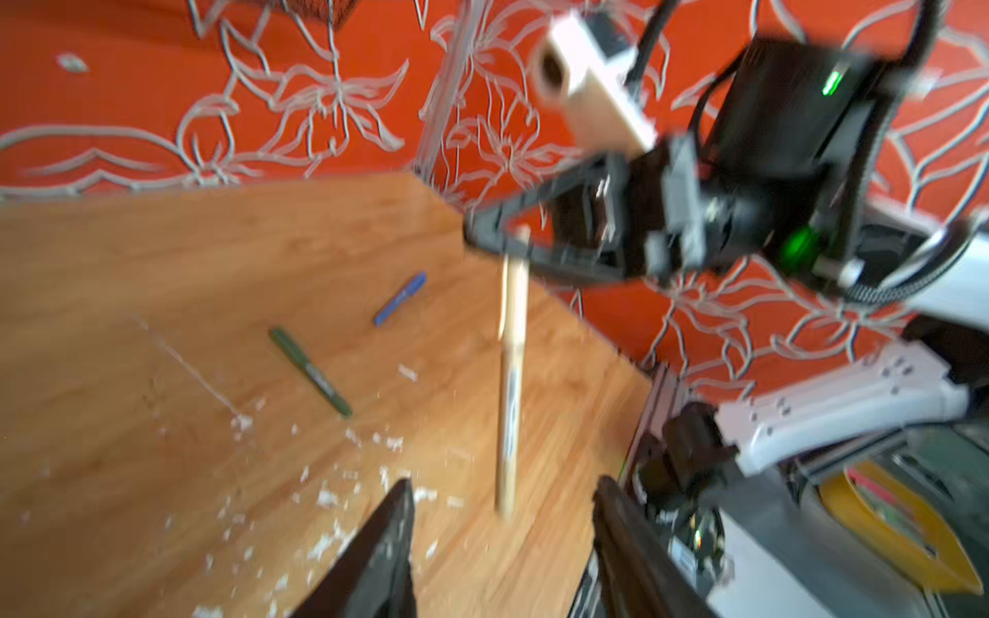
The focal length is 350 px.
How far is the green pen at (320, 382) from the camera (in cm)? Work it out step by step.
Physical size ≈ 13.8 cm
Endpoints: (271, 328), (351, 415)
Size in pixels = √((351 - 271)² + (415 - 328)²) = 118 px
Distance = focal length × physical size / size in pixels = 350 × 13.8 / 118 = 40.9 cm
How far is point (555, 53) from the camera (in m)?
0.20
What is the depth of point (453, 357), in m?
0.51
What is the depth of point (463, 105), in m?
0.81
